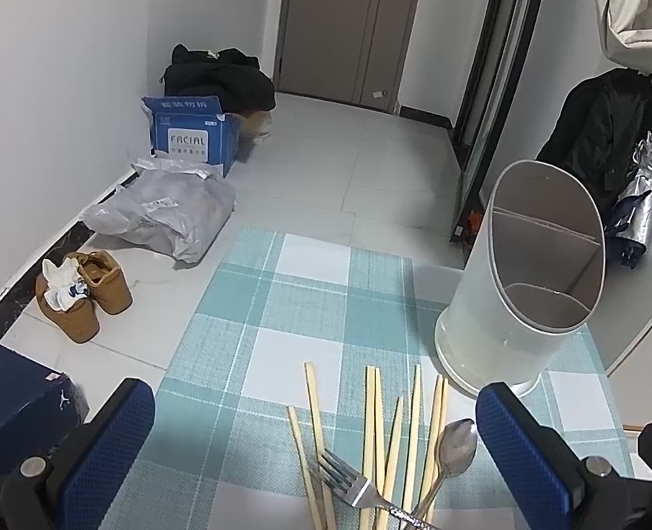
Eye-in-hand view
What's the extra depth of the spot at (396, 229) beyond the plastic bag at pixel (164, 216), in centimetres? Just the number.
38.2

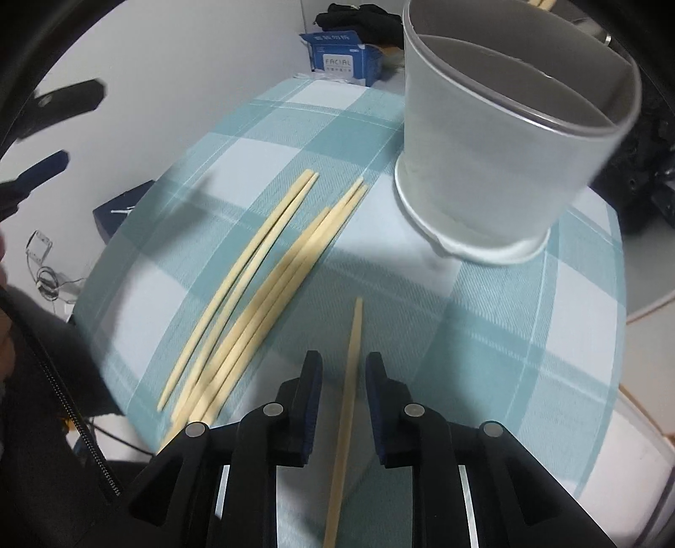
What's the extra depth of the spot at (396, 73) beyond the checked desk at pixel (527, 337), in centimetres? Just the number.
94.7

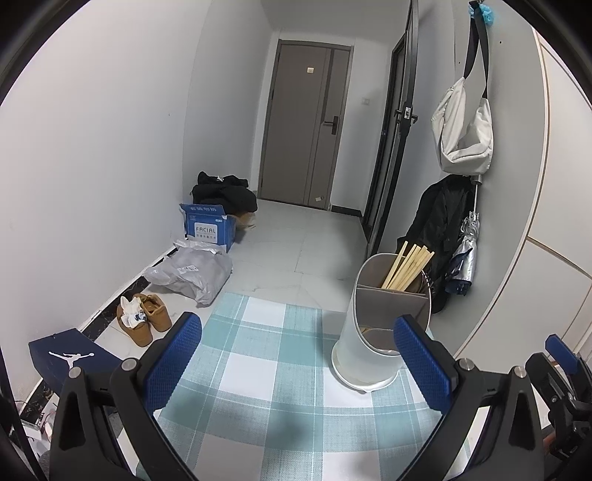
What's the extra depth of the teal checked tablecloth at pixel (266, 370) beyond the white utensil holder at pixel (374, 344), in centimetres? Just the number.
5.0

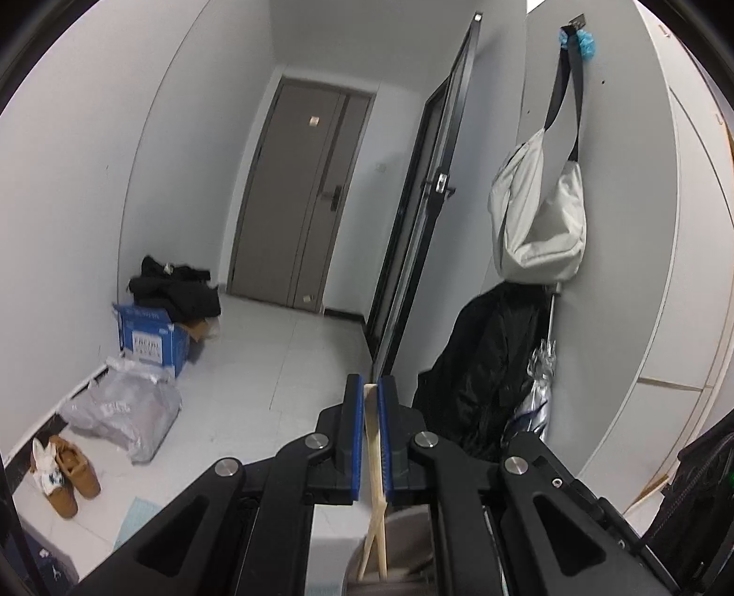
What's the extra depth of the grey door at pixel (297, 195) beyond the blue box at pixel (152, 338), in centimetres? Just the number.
127.6

